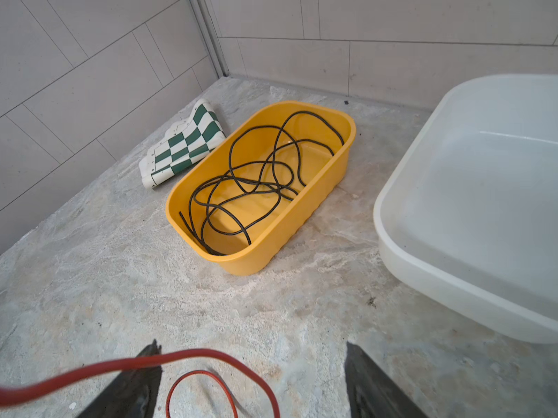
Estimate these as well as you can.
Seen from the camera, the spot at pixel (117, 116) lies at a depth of 55.6 centimetres.
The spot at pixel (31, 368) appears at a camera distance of 26.5 centimetres.
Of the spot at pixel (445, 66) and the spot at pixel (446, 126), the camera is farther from the spot at pixel (445, 66).
